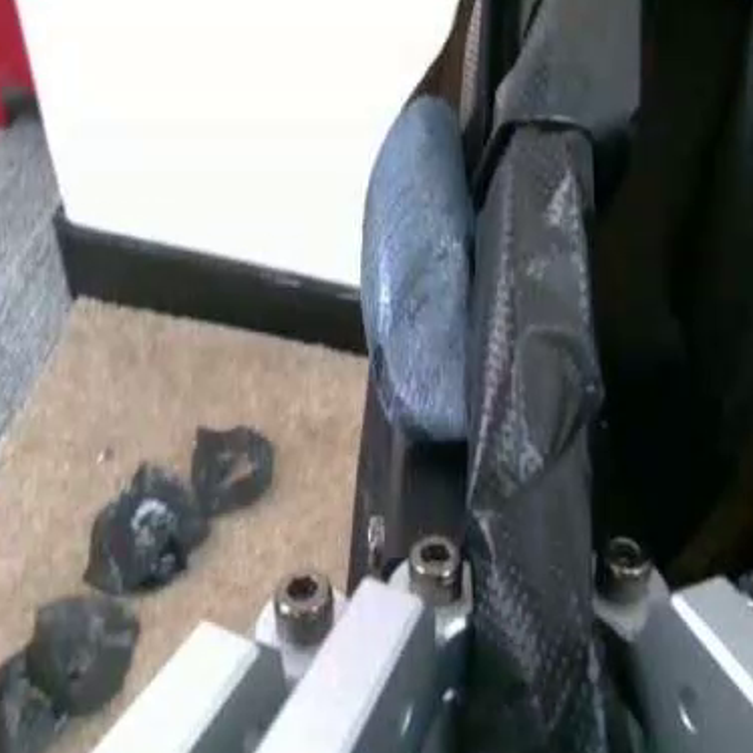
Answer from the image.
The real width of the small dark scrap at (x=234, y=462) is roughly 5.9 cm.
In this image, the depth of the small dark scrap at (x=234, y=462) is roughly 49.8 cm.
